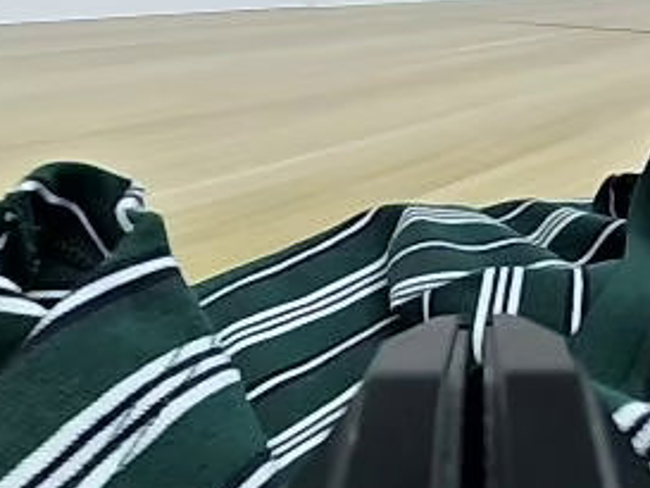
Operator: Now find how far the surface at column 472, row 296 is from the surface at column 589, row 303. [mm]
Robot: 30 mm
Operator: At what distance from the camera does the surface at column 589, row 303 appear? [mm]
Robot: 153 mm
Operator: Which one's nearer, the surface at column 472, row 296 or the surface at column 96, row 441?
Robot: The surface at column 96, row 441
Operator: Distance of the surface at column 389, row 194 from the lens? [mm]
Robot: 333 mm
